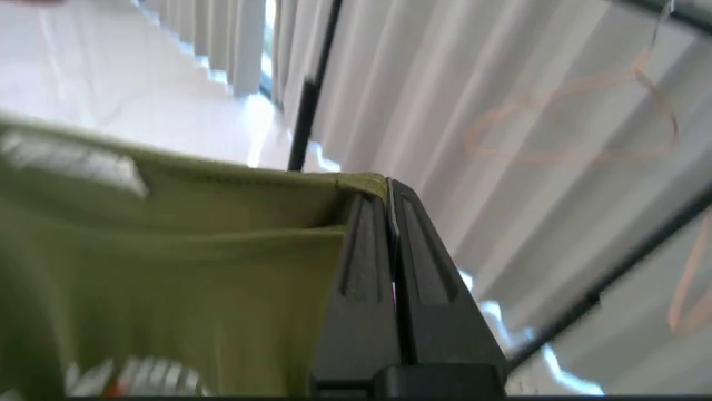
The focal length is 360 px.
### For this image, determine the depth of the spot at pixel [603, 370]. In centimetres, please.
122.3 centimetres

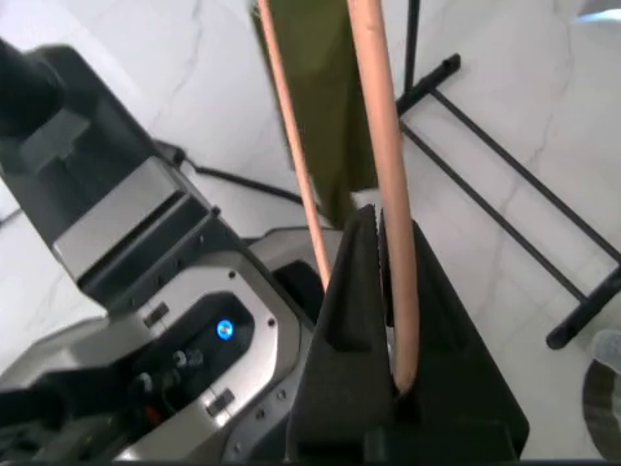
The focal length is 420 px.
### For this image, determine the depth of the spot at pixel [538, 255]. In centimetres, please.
101.4 centimetres

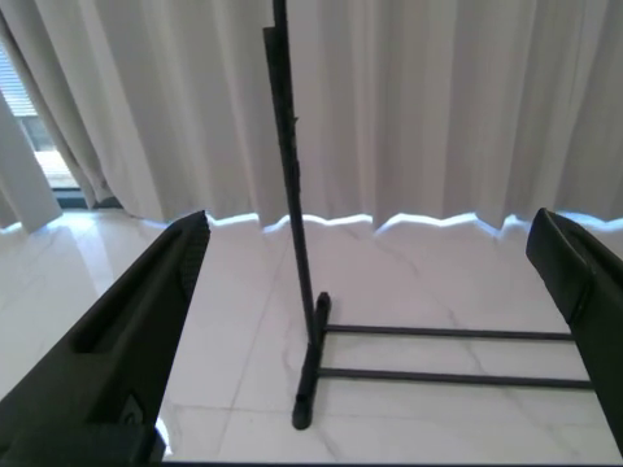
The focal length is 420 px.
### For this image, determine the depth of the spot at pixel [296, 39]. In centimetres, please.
126.8 centimetres

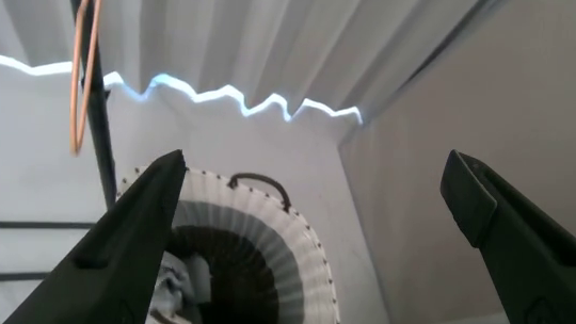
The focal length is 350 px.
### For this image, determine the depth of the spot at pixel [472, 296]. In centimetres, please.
96.4 centimetres

